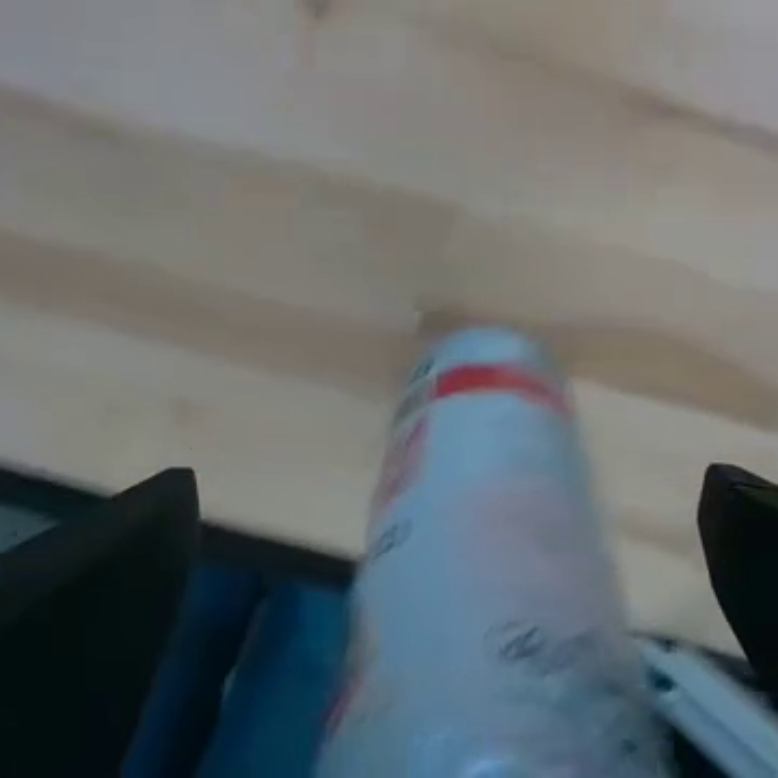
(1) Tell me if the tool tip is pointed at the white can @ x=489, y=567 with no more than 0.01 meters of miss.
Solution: Nope
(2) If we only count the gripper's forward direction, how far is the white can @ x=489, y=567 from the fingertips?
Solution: Estimated 0.013 meters.
